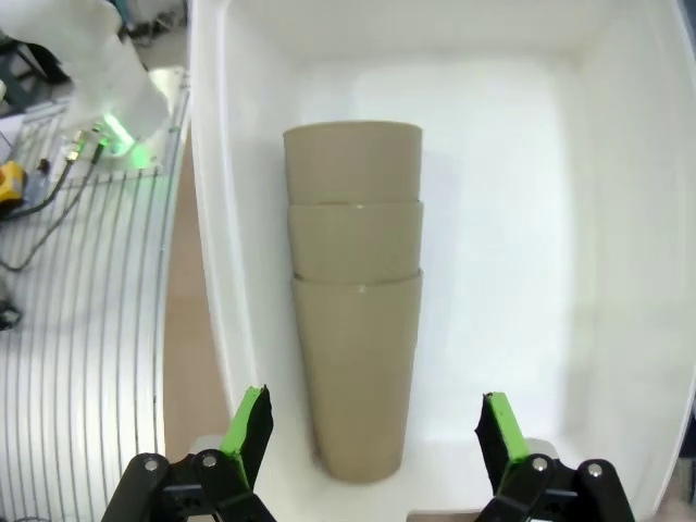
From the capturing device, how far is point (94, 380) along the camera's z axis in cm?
46.4

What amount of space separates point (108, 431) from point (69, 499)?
15.0 cm

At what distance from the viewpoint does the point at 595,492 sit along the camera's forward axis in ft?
0.240

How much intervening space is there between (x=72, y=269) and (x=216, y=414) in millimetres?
391

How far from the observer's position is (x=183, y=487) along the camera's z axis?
3.38 inches

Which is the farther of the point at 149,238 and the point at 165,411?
the point at 149,238

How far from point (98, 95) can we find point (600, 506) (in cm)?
68.6

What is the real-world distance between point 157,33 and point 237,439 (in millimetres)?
2446

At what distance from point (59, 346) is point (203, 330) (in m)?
0.331

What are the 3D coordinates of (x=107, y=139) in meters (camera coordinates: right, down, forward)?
(-0.398, -0.227, 0.526)

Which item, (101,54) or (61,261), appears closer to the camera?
(101,54)

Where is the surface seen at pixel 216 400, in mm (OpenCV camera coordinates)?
(-124, 117, 339)

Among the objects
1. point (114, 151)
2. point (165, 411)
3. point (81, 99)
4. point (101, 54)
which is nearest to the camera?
point (165, 411)

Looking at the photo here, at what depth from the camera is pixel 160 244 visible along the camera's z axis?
533 millimetres

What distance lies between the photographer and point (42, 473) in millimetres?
409

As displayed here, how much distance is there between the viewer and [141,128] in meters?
0.555

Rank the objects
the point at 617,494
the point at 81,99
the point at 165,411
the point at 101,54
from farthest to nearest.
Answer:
the point at 81,99
the point at 101,54
the point at 165,411
the point at 617,494

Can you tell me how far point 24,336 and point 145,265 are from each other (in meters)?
0.263

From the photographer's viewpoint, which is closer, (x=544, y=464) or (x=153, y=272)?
(x=544, y=464)

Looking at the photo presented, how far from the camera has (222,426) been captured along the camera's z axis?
1.089ft

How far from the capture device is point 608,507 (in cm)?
6.7

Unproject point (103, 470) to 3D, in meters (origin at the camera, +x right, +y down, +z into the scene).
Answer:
(-0.348, 0.277, 0.425)

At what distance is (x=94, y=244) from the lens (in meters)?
0.525
